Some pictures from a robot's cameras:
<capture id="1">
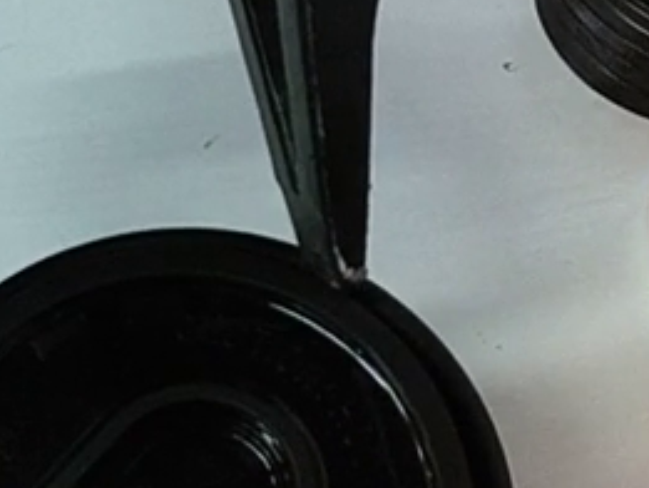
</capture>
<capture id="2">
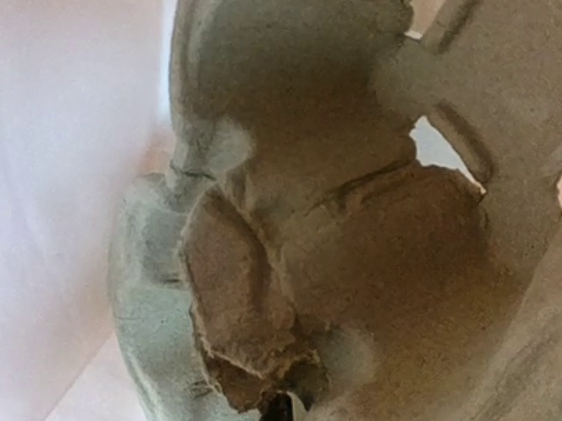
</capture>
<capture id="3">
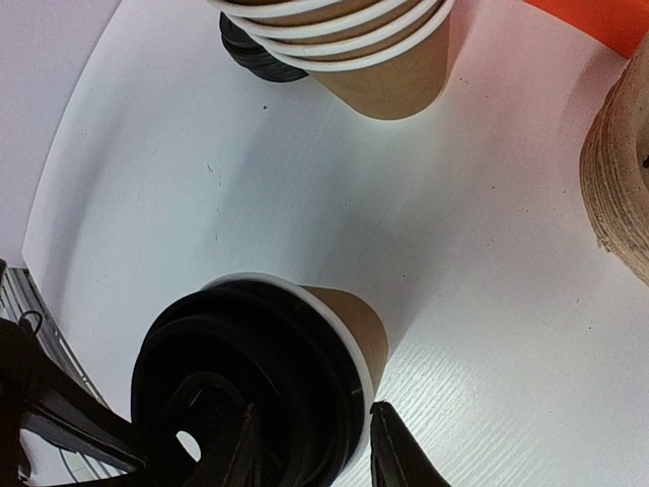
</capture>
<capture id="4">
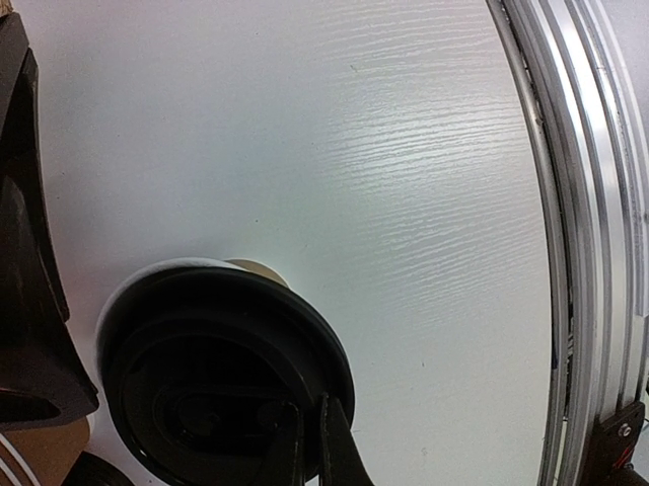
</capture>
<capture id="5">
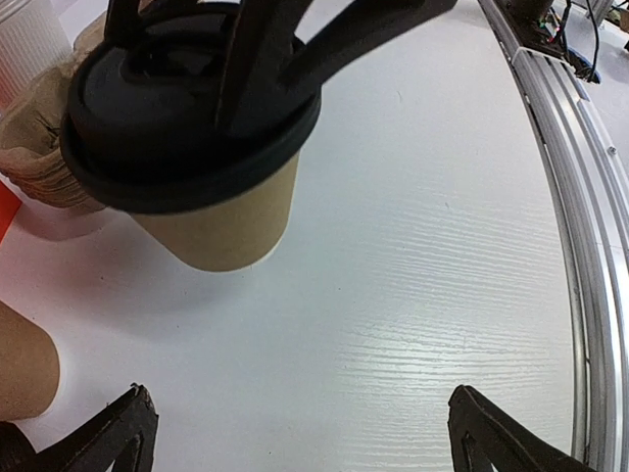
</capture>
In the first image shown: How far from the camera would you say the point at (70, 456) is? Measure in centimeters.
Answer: 10.4 cm
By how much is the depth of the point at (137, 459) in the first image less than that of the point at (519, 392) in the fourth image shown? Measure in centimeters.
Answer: 10.4 cm
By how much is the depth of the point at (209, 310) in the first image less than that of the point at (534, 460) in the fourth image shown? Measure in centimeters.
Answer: 10.4 cm
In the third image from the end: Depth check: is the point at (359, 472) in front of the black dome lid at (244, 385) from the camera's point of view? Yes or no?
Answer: No
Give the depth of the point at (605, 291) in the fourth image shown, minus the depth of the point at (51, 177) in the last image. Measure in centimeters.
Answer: 3.2 cm
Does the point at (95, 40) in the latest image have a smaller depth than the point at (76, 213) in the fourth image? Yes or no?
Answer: No
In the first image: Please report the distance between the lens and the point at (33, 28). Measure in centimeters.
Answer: 25.5 cm
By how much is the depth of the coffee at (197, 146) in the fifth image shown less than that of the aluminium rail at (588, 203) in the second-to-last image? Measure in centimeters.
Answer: 11.4 cm
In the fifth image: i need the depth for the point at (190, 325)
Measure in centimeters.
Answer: 20.3 cm
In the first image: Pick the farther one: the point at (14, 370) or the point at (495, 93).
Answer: The point at (495, 93)
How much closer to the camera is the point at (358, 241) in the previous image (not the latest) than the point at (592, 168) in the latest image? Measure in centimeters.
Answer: 7.1 cm
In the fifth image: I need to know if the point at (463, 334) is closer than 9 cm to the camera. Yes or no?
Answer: No
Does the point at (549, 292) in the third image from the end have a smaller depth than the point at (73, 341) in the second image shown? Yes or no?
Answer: Yes
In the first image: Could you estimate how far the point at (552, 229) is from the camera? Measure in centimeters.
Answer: 24.1 cm
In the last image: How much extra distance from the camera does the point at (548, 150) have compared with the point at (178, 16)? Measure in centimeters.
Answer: 18.4 cm
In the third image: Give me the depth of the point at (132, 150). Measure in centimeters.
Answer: 29.2 cm
